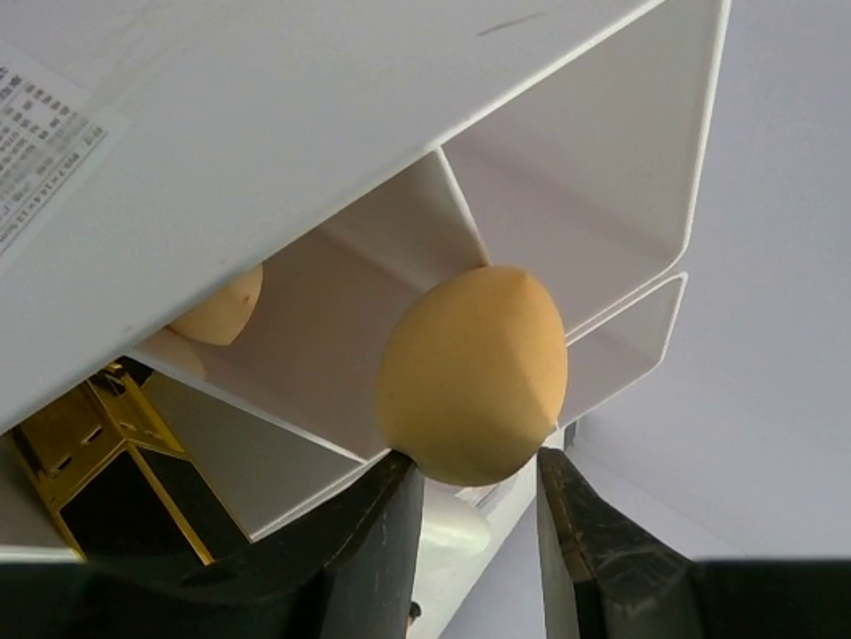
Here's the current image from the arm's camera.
(1) Turning the photo upside down by flipping it top to bottom, on which side would the black-and-gold lipstick tube at 94,475 appear, left or right?
Solution: left
(2) Turn the photo upside down with a half-turn. Is the beige egg-shaped sponge at 473,375 then to the right or left of the black-and-gold lipstick tube at 94,475?
Solution: left
